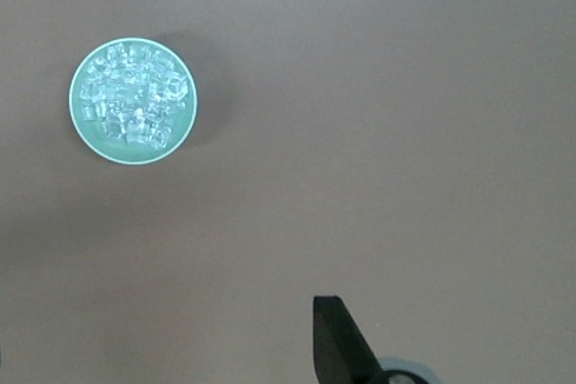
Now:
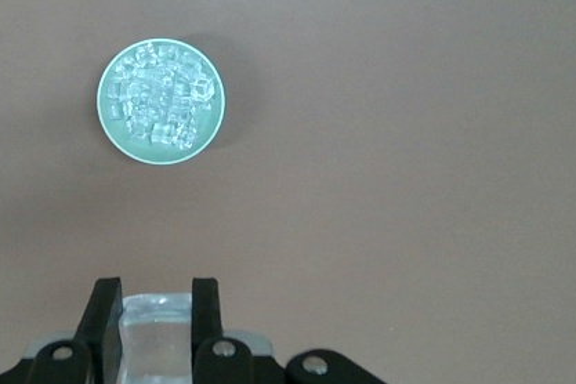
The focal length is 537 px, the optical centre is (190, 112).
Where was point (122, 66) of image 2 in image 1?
[93, 67]
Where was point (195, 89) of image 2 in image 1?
[168, 88]
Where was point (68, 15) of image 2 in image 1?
[40, 18]
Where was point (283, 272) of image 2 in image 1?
[266, 271]
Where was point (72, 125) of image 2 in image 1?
[48, 127]
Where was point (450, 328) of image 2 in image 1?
[438, 322]
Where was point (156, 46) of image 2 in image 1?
[127, 45]
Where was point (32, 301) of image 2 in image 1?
[14, 307]
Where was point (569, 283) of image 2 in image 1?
[557, 274]
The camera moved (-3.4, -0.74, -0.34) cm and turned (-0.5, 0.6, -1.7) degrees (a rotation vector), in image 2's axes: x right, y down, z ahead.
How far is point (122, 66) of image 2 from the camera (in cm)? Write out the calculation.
Same point in image 1: (93, 67)
Lens distortion: small
Corrected for the turn = (93, 67) rotated by (0.5, -0.6, 1.7) degrees = (89, 59)
Parallax in x = 89 - 122 = -33 px
Pixels from centre = 89 - 190 = -101 px
Depth = (focal length * move right - pixels from centre * move ahead) / parallax = (537 * (-3.4) - (-101) * (-0.34)) / (-33) = (-1825.8 - 34.34) / (-33) = -1860.14 / (-33) = 56.4 cm
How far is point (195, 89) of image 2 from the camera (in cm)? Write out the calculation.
Same point in image 1: (168, 88)
Lens distortion: small
Corrected for the turn = (168, 88) rotated by (0.5, -0.6, 1.7) degrees = (163, 83)
Parallax in x = 163 - 195 = -32 px
Pixels from centre = 163 - 190 = -27 px
Depth = (focal length * move right - pixels from centre * move ahead) / parallax = (537 * (-3.4) - (-27) * (-0.34)) / (-32) = (-1825.8 - 9.18) / (-32) = -1834.98 / (-32) = 57.3 cm
